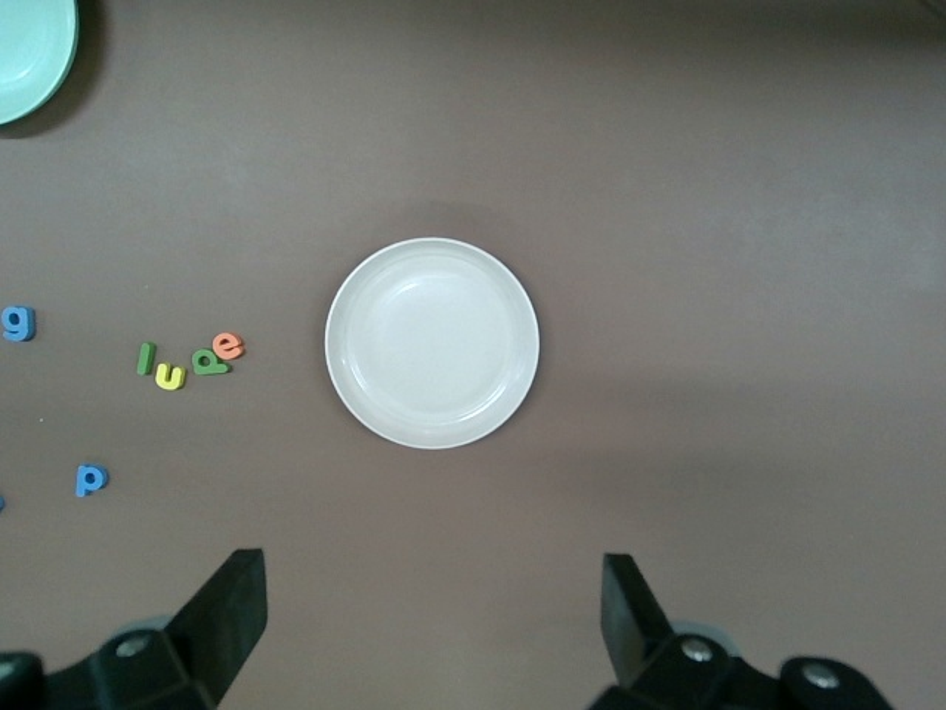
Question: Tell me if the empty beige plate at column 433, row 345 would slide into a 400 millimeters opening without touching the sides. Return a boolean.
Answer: True

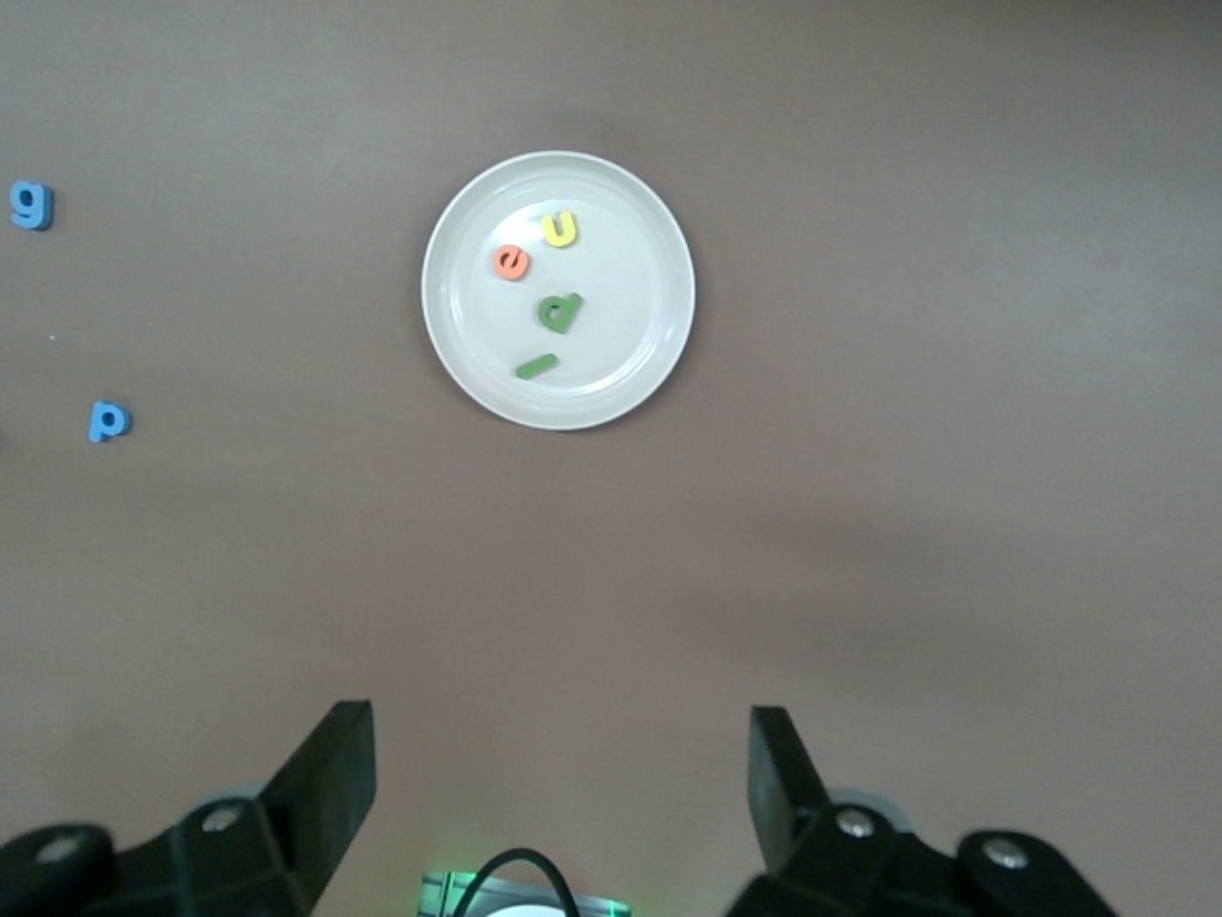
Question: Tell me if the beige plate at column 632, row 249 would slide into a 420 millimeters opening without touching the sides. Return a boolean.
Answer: True

